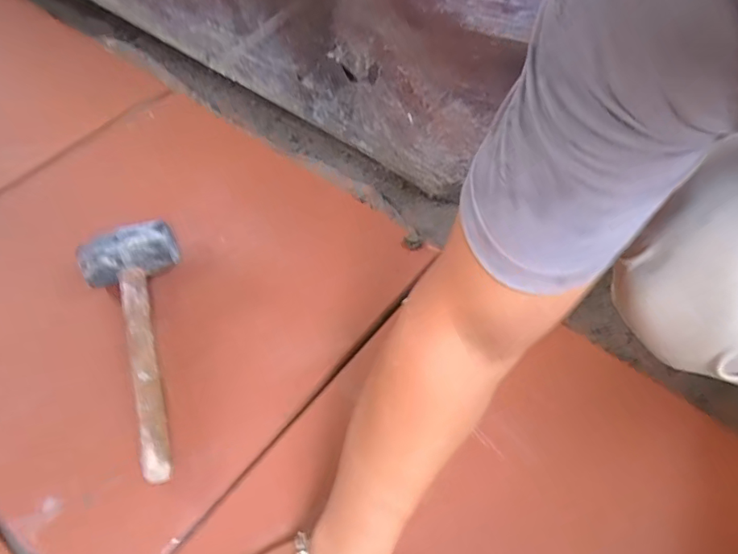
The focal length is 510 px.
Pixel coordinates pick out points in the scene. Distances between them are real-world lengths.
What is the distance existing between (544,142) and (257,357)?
395 millimetres

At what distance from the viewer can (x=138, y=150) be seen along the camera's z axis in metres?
0.700

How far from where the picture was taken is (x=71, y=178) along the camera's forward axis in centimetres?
65.4

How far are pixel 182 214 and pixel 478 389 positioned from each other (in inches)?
18.17

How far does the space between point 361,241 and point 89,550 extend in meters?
0.421

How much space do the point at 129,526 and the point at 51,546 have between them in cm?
6.2

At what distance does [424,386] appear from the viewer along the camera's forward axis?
0.323 metres

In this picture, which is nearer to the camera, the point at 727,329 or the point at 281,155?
the point at 727,329

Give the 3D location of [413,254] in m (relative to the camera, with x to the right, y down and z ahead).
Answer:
(0.055, -0.028, 0.624)

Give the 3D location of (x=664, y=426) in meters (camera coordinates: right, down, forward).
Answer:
(0.323, 0.164, 0.553)

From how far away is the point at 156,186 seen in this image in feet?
2.179

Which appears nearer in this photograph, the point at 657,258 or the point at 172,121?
the point at 657,258

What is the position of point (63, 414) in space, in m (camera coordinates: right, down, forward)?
(-0.311, 0.140, 0.515)

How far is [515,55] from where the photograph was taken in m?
0.499

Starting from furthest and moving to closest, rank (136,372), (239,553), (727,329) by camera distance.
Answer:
(136,372), (239,553), (727,329)

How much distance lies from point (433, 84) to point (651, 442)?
471 millimetres

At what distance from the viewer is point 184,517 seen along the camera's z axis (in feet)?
1.473

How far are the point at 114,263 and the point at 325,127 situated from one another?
34.9 centimetres

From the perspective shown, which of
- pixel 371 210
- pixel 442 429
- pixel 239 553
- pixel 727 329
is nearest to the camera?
pixel 727 329

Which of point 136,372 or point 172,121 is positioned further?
point 172,121

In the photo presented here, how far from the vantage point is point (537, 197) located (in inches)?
9.33

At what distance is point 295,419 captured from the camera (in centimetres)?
50.1

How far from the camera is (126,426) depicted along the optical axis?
1.680 feet
